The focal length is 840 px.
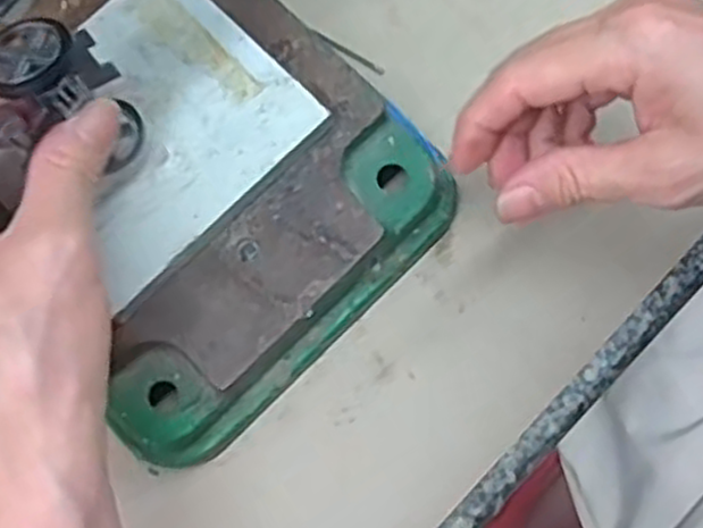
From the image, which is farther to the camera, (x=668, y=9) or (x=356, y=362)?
(x=356, y=362)

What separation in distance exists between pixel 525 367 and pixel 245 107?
0.148 meters

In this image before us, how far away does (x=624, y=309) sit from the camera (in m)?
0.334

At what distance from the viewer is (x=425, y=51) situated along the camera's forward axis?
365 millimetres

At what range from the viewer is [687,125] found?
241 mm

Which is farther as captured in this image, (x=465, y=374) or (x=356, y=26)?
(x=356, y=26)

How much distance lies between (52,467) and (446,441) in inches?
5.95

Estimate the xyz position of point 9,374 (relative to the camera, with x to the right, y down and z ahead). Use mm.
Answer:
(-91, 30, 233)

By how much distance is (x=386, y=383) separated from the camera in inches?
13.19

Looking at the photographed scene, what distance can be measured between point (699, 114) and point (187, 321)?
7.35 inches

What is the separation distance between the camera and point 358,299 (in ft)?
1.090

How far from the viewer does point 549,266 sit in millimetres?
339

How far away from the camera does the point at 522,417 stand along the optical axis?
0.328 meters

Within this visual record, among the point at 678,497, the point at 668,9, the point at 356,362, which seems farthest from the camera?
the point at 678,497

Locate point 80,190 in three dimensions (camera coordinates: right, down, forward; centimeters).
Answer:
(-8.3, -2.3, 26.5)

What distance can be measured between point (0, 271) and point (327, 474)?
0.150m

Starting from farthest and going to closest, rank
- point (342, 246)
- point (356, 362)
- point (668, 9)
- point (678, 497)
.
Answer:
point (678, 497)
point (356, 362)
point (342, 246)
point (668, 9)

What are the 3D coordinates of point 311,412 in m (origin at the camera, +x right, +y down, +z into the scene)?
(-0.015, 0.059, 0.337)

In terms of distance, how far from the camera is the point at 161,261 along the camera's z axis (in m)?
0.302

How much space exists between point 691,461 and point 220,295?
1.015 feet

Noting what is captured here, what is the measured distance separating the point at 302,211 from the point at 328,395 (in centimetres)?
7.7

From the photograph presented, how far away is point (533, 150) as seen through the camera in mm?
295
